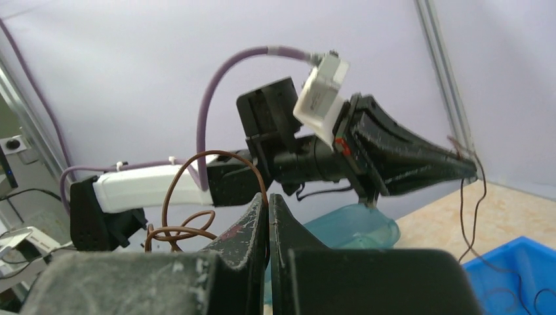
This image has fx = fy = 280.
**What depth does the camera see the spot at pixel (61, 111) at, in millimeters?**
681mm

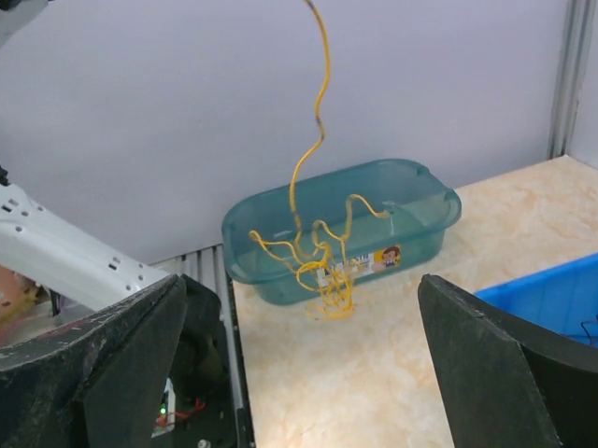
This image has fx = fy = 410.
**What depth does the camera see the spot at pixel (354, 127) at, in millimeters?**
726mm

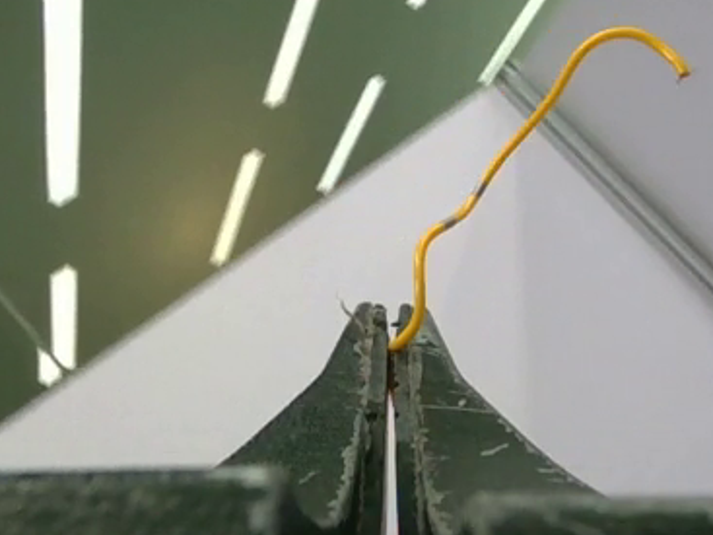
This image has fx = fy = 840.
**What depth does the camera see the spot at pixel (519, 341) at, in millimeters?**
932mm

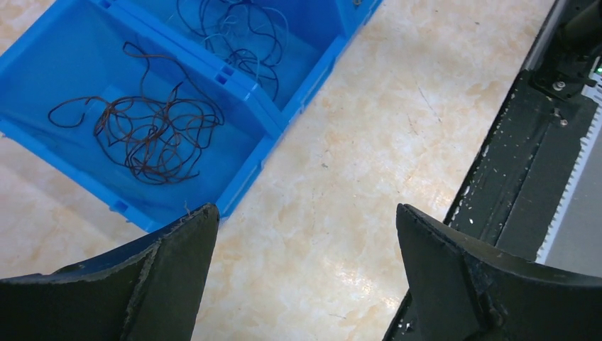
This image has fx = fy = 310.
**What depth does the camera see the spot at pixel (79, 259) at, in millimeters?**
348mm

